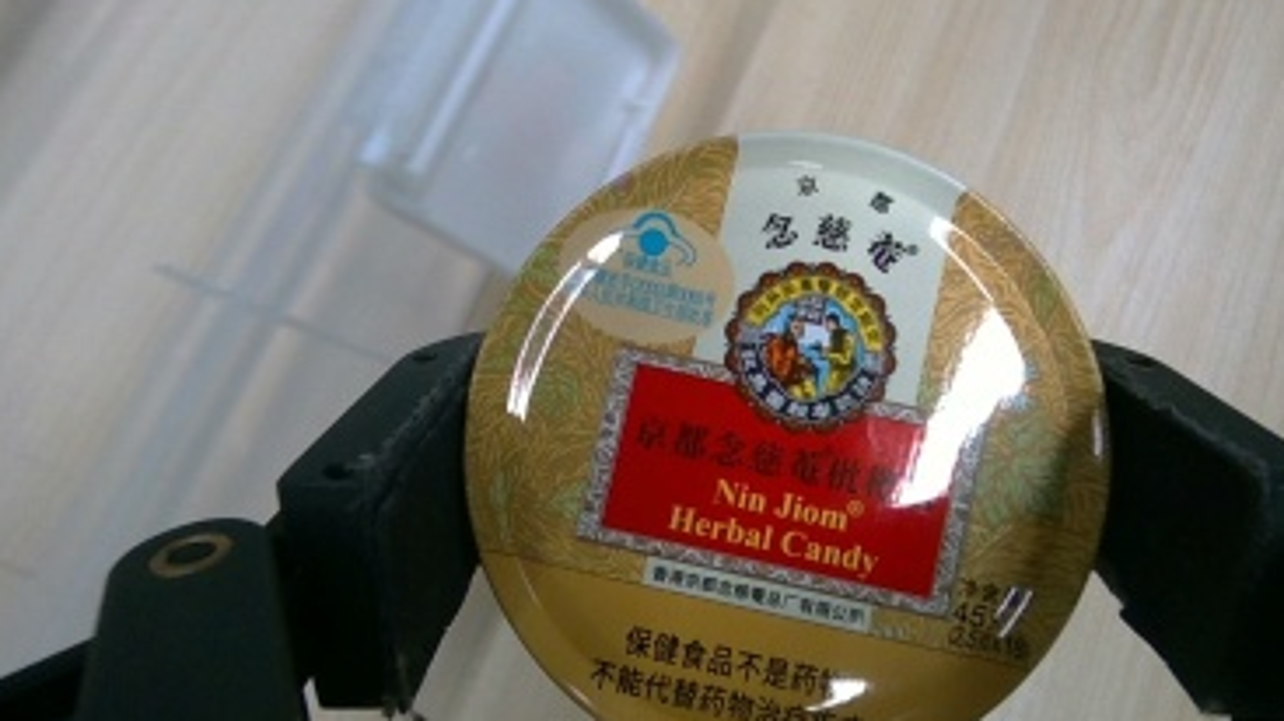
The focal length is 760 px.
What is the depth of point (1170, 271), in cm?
22.6
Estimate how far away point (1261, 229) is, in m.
0.23
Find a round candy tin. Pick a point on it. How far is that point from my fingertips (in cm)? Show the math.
Where the fingertips would meet: pixel (768, 383), depth ≈ 11.4 cm
Round candy tin: pixel (788, 463), depth ≈ 7.9 cm
Forward = object depth − fingertip depth = 7.9 − 11.4 = -3.5 cm
Right of the fingertips ≈ -0.1 cm
Down from the fingertips ≈ 0.6 cm
Straight-line distance = √(forward² + right² + down²) = √((-3.5)² + (-0.1)² + 0.6²) = 3.6 cm
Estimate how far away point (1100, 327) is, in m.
0.22
